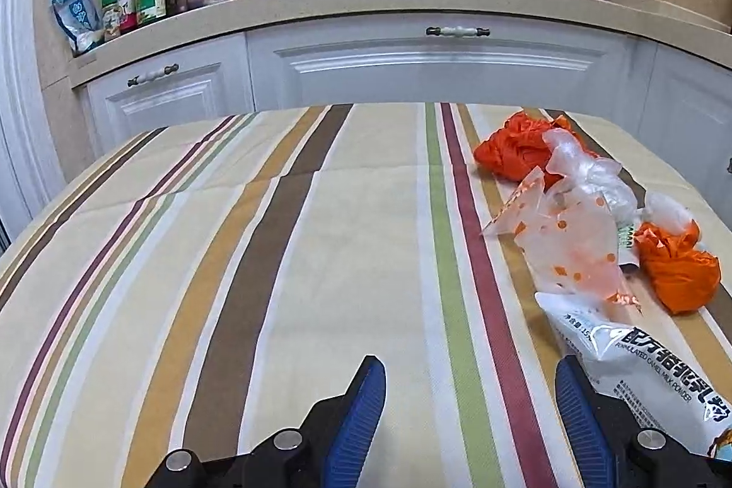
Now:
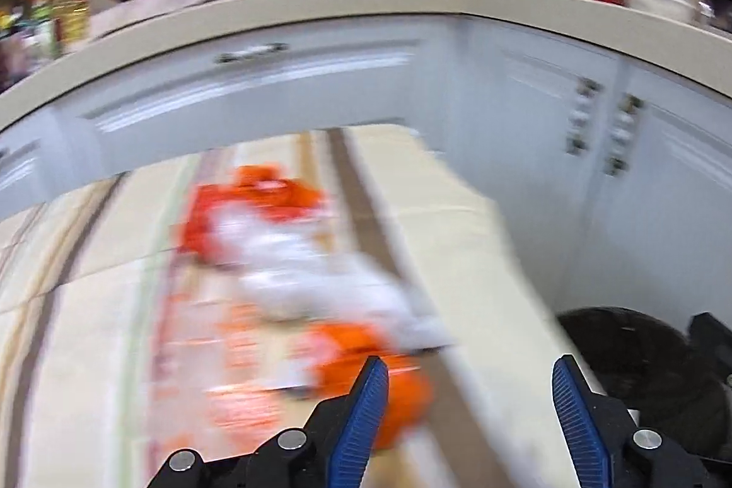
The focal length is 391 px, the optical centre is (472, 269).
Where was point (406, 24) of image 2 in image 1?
[590, 35]
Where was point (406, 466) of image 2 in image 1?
[702, 327]
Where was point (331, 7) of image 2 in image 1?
[531, 7]
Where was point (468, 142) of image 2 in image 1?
hidden
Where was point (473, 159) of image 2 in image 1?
hidden
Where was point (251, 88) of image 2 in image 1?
[450, 63]
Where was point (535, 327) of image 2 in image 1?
out of view
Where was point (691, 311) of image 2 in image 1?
out of view
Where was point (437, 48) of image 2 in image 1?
[613, 62]
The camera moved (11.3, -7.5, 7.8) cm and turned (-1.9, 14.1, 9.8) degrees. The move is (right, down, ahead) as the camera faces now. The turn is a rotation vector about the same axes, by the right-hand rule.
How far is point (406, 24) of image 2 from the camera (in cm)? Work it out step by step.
Same point in image 1: (590, 35)
Lens distortion: too large to triangulate
Depth by eye ≈ 62.5 cm
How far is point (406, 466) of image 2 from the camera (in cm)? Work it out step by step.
Same point in image 1: (702, 327)
Lens distortion: too large to triangulate
Depth by eye ≈ 14.8 cm
